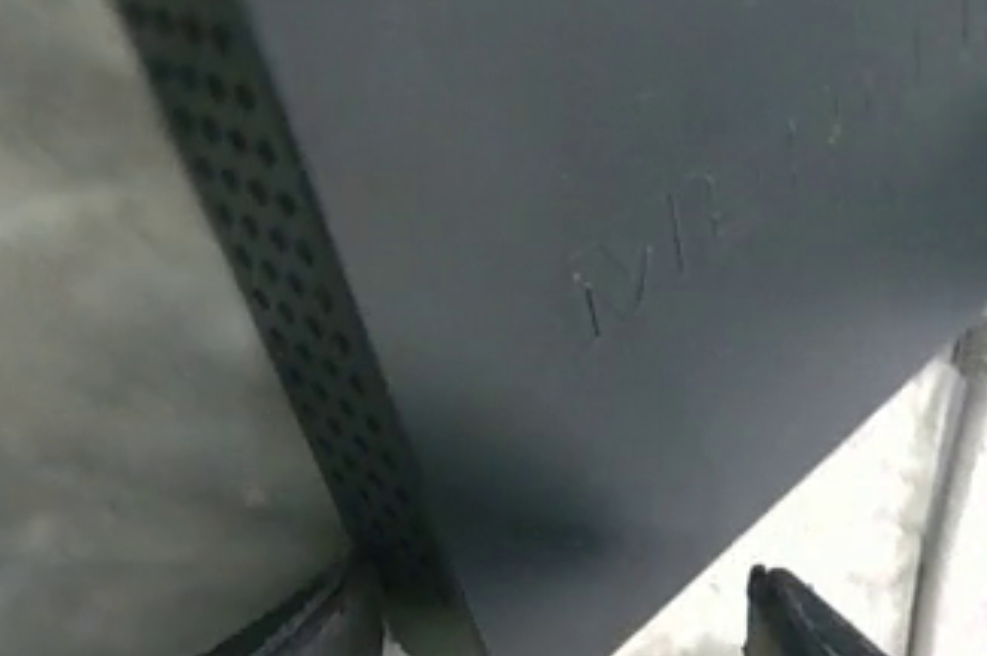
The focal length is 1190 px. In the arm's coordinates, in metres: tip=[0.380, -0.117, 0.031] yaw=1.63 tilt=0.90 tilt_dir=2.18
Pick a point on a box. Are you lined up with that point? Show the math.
Box: at (639, 165)
Spot straight below the gripper: (559, 586)
Offset right in the image: about 0.004 m
Offset up in the image: about 0.053 m
Image right, in the arm's axes = (cos(yaw), sin(yaw)) = (cos(1.63), sin(1.63)) = (-0.059, 0.998)
Image up, in the arm's axes = (-sin(yaw), cos(yaw)) = (-0.998, -0.059)
Move = offset right * image right + offset up * image up = 0.004 * (-0.059, 0.998) + 0.053 * (-0.998, -0.059) = (-0.053, 0.001) m
Goal = tip + move = (0.380, -0.117) + (-0.053, 0.001) = (0.327, -0.116) m
Length of the move = sqrt((-0.053)^2 + 0.001^2) = 0.053 m
Lined up (within 0.02 m)? 0.053 >= 0.02, so no
